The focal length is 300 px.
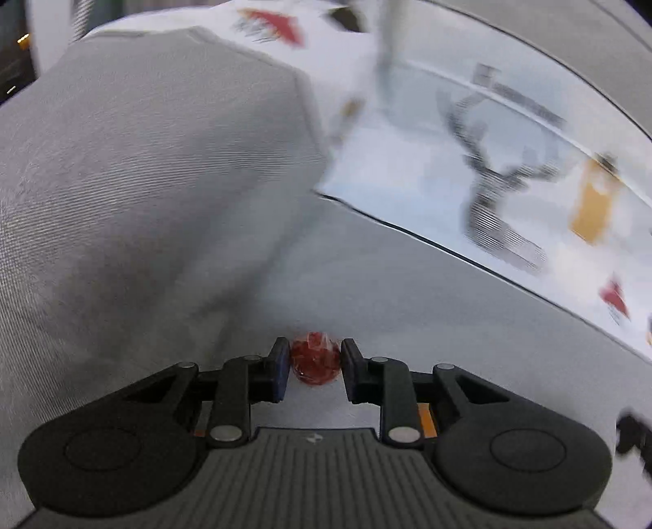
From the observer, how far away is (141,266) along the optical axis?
11.9 centimetres

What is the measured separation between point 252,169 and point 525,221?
0.352m

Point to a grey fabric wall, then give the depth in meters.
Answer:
(122,163), 0.115 meters

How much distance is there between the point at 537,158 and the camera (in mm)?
304

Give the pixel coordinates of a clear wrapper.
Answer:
(315,365)

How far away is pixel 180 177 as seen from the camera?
0.132 metres

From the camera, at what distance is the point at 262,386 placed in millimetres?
102

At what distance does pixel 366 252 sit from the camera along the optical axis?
0.942ft

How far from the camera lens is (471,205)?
33.9 cm

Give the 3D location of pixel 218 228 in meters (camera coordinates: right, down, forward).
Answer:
(-0.053, -0.024, 0.155)

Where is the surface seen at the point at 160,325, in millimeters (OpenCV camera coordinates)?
(-76, 26, 132)

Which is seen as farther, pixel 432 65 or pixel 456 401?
pixel 432 65

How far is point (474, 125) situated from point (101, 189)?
15.56 inches

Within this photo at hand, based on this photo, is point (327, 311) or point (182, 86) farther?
point (327, 311)

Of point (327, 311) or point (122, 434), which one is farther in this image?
point (327, 311)

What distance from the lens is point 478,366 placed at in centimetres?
23.2

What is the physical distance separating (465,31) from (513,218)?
24.9 cm

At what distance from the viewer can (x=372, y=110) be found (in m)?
0.322

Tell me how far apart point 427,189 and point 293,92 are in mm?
221
